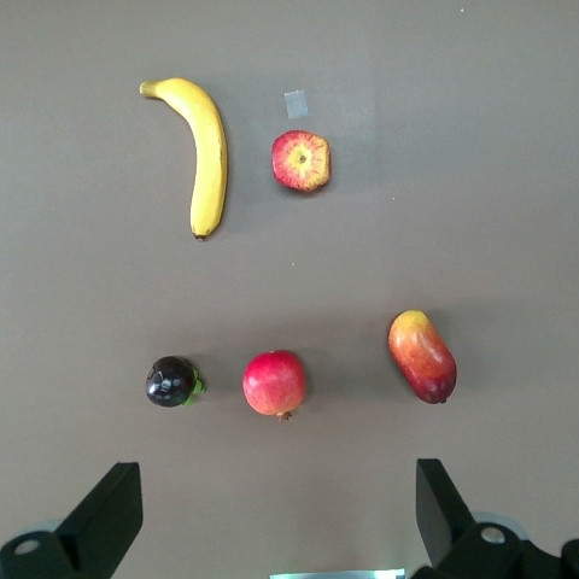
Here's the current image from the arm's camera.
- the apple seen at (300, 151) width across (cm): 7
